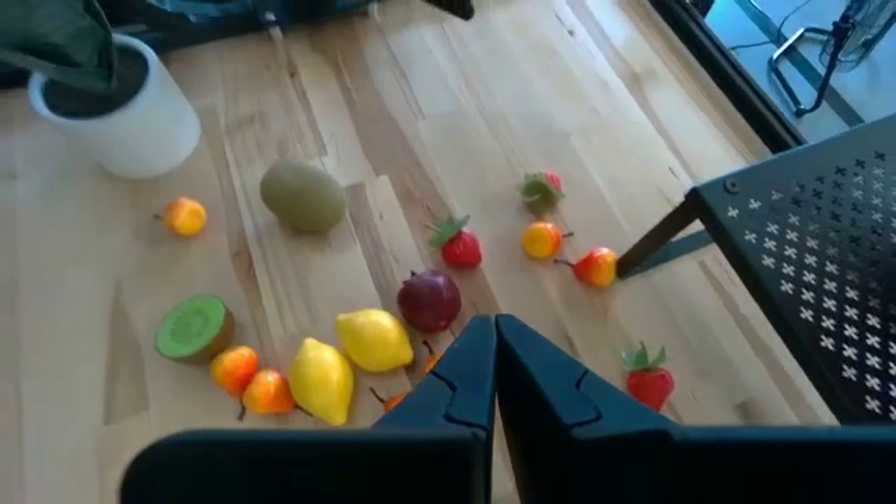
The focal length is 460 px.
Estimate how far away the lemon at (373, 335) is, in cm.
32.9
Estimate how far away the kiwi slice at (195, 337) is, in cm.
34.0
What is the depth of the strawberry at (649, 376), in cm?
32.1
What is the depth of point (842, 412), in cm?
21.9
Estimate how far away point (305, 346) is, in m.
0.320
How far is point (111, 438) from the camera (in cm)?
31.8
